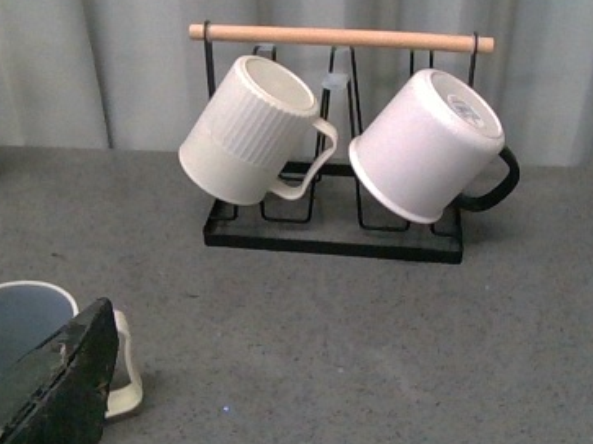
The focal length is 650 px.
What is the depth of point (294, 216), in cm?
60.3
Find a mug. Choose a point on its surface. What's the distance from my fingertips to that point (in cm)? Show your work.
Where the fingertips would meet: at (369, 315), depth ≈ 10.0 cm
Mug: at (260, 113), depth ≈ 48.3 cm
Ahead = object depth - fingertip depth = 48.3 - 10.0 = 38.3 cm
Right of the fingertips ≈ -5.1 cm
Down from the fingertips ≈ -6.4 cm
Total distance = sqrt(ahead^2 + right^2 + down^2) = sqrt(38.3^2 + (-5.1)^2 + (-6.4)^2) = 39.2 cm
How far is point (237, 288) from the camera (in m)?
0.525
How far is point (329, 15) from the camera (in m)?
0.636
